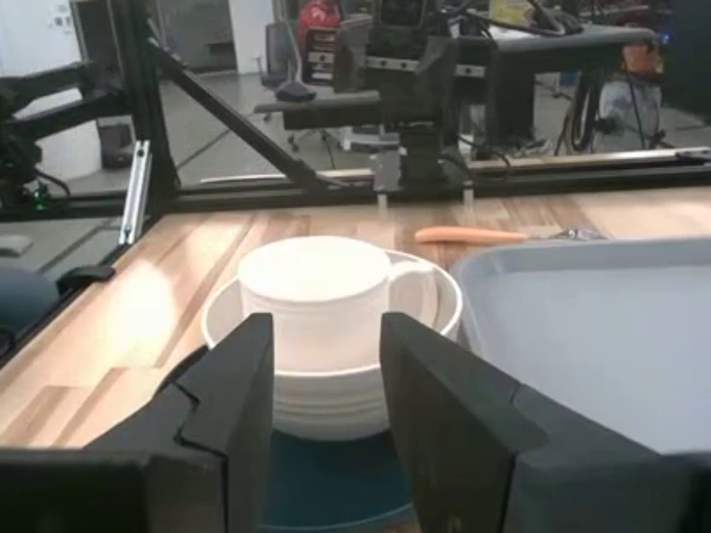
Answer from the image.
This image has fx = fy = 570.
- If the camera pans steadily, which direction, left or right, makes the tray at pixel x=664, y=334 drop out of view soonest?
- Left.
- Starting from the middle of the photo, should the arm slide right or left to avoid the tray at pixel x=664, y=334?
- Left.
